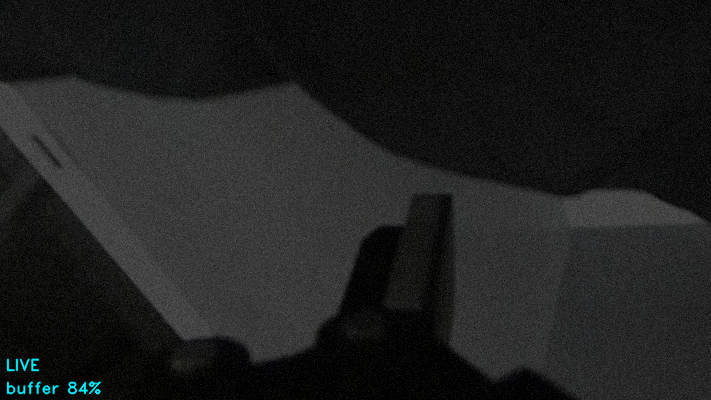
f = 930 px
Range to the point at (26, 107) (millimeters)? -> 347 millimetres.
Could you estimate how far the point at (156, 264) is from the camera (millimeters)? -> 400 millimetres.
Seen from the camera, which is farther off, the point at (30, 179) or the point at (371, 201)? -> The point at (30, 179).
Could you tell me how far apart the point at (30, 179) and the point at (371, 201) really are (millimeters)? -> 771 millimetres.
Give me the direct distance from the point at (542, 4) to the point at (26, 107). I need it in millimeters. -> 199 millimetres.
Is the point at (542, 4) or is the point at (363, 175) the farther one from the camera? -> The point at (363, 175).
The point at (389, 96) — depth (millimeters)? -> 256 millimetres.
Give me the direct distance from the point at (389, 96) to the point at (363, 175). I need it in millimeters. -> 285 millimetres.
